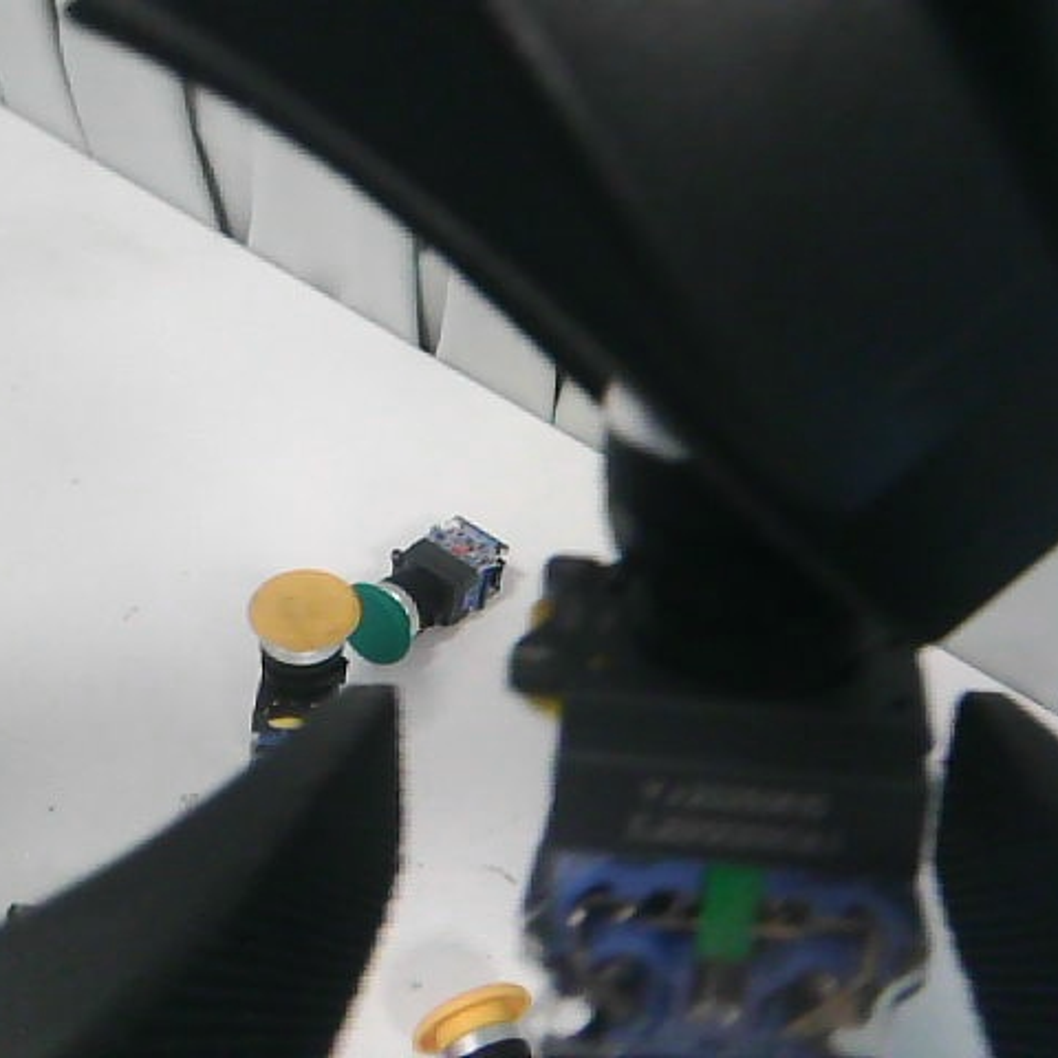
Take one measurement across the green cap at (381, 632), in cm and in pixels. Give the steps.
True size ~ 3.3 cm
Edge pixels: (379, 662), (385, 590)
Size in the image = sqrt((385 - 379)**2 + (662 - 590)**2) = 72 px
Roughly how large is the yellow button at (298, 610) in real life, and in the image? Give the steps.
True size ~ 3.9 cm
Edge pixels: (250, 610), (360, 610)
Size in the image = 360 - 250 = 110 px
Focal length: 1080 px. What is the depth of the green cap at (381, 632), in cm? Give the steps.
Distance from the camera = focal length * true size / size in the image = 1080 * 3.3 / 72 = 49.5 cm
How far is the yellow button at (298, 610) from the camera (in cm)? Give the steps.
Distance from the camera = focal length * true size / size in the image = 1080 * 3.9 / 110 = 38.3 cm
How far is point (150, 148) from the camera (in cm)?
71.9
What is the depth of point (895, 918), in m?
0.092
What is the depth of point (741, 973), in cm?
9.2
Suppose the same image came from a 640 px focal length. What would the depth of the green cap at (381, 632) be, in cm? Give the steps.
Distance from the camera = focal length * true size / size in the image = 640 * 3.3 / 72 = 29.3 cm
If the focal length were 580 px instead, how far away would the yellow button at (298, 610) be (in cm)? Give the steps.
Distance from the camera = focal length * true size / size in the image = 580 * 3.9 / 110 = 20.6 cm
